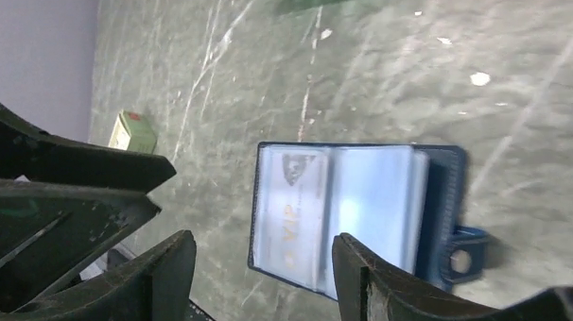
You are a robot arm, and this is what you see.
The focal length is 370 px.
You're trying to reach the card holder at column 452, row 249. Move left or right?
Right
